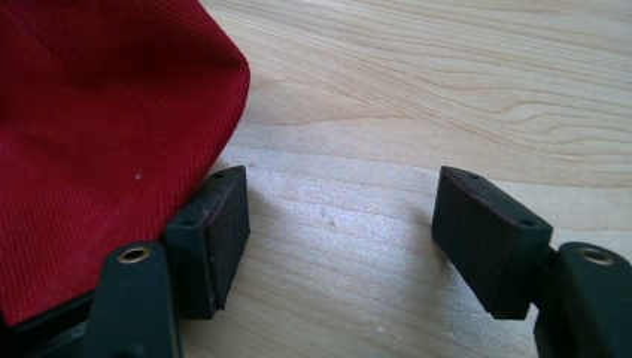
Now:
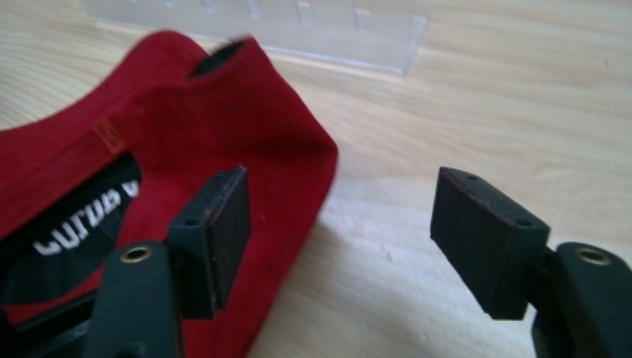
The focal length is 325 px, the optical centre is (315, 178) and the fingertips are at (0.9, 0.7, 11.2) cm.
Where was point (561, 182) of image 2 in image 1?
[532, 120]
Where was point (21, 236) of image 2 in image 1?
out of view
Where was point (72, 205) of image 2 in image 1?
out of view
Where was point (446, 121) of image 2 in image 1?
[398, 53]
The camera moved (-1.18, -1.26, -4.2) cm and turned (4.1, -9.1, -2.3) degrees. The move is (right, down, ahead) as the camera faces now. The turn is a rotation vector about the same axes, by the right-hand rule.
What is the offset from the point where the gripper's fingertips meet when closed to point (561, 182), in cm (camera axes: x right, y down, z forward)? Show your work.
Same point in image 1: (532, 120)
Lens distortion: small
With the camera's turn undone = (532, 120) rotated by (-4.1, 9.1, 2.3) degrees = (616, 149)
Parallax in x = 616 - 561 = 55 px
Pixels from centre = 616 - 315 = 301 px
Depth = (focal length * move right - pixels from centre * move ahead) / parallax = (325 * (-1.18) - 301 * (-4.2)) / 55 = (-383.5 - (-1264.2)) / 55 = 880.7 / 55 = 16.0 cm
Right of the camera ≈ 12.3 cm
Down from the camera ≈ 0.2 cm
Offset = (right, down, depth) - fingertips = (12.3, 0.2, 16.0) - (0.9, 0.7, 11.2) = (11.4, -0.5, 4.8) cm
Between the fingers? no
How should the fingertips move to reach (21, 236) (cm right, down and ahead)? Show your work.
Same point in image 1: out of view, so can't triangulate
Depth by eye ≈ 16.8 cm
Right of the camera = (x - centre x) * depth / focal length = (21 - 315) * 16.8 / 325 = -15.2 cm
Down from the camera = (y - centre y) * depth / focal length = (236 - 178) * 16.8 / 325 = 3.0 cm
Offset = (right, down, depth) - fingertips = (-15.2, 3.0, 16.8) - (0.9, 0.7, 11.2) = (-16.1, 2.3, 5.6) cm
Between the fingers? no
